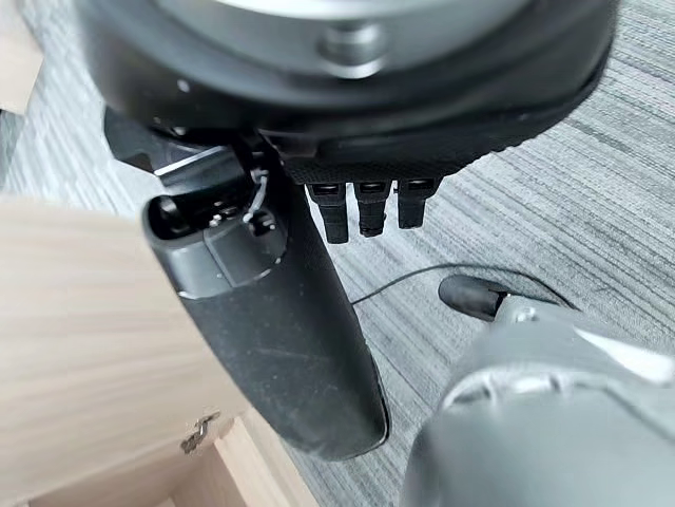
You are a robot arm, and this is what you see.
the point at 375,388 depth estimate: 86 millimetres.
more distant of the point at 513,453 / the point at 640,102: The point at 640,102.
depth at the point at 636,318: 454 millimetres.
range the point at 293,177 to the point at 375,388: 58 millimetres.
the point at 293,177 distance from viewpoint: 69 millimetres.
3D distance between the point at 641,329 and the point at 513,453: 476 millimetres.
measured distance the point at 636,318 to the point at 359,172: 580 millimetres.
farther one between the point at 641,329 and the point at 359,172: The point at 641,329.
